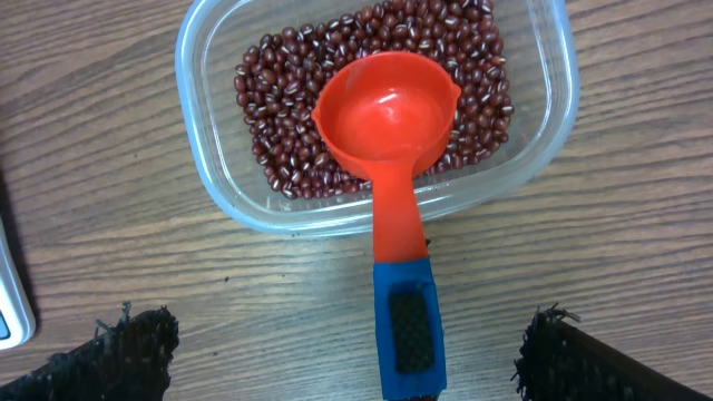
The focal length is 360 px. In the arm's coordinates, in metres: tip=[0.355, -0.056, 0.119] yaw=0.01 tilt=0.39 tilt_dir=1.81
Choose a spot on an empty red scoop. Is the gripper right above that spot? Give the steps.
Empty red scoop: at (383, 117)
Spot straight below the gripper: (364, 286)
Gap right in the picture: about 0.006 m
Gap up in the picture: about 0.072 m
Picture right, in the arm's axes = (cos(yaw), sin(yaw)) = (cos(0.01), sin(0.01)) = (1.000, 0.010)
Picture up, in the arm's axes = (-sin(yaw), cos(yaw)) = (-0.010, 1.000)
Move = gap right * picture right + gap up * picture up = 0.006 * (1.000, 0.010) + 0.072 * (-0.010, 1.000) = (0.005, 0.072) m
Target = tip + move = (0.355, -0.056) + (0.005, 0.072) = (0.360, 0.016) m
Distance to move = sqrt(0.005^2 + 0.072^2) = 0.072 m
Lined up (within 0.02 m)? 0.072 >= 0.02, so no
